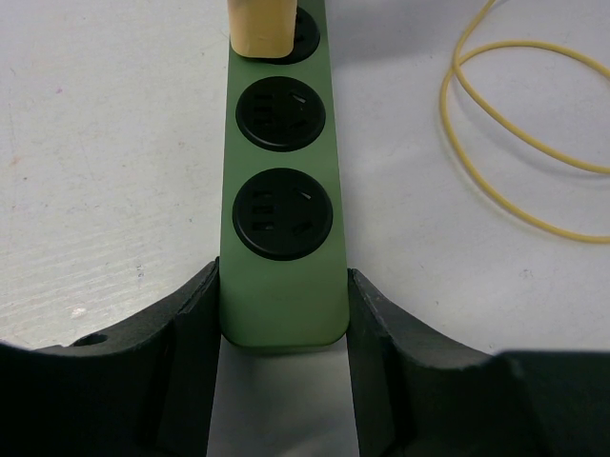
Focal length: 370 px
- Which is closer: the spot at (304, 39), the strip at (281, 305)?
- The strip at (281, 305).
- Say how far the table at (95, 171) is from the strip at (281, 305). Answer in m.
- Roughly 0.110 m.
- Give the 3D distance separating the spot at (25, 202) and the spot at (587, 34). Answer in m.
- Roughly 0.331 m.
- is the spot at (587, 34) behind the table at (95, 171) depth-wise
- Yes.
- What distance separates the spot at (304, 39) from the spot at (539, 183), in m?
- Roughly 0.138 m.
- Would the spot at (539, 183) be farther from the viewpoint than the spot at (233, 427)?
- Yes.
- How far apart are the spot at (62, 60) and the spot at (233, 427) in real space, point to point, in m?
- Roughly 0.194 m.
